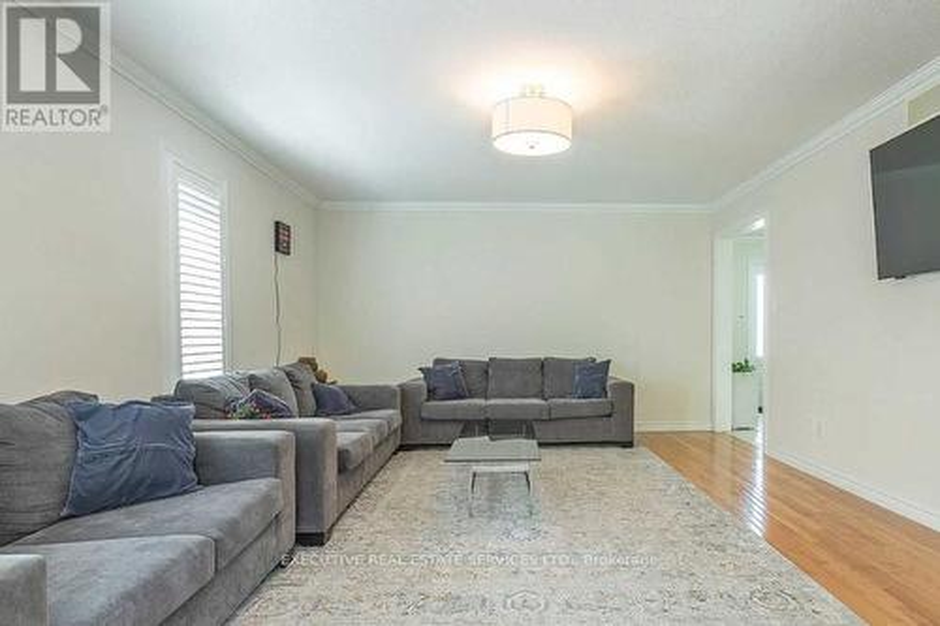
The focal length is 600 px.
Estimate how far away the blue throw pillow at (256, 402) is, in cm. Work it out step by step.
Edge pixels: (227, 409), (291, 407)
Real size ≈ 37.4 cm
Size in pixels = √((291 − 227)² + (409 − 407)²) = 64 px
Depth = focal length × real size ÷ size in pixels = 600 × 37.4 ÷ 64 = 350.6 cm
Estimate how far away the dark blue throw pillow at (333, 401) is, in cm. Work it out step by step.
Edge pixels: (315, 402), (354, 402)
Real size ≈ 31.5 cm
Size in pixels = 354 − 315 = 39 px
Depth = focal length × real size ÷ size in pixels = 600 × 31.5 ÷ 39 = 484.6 cm
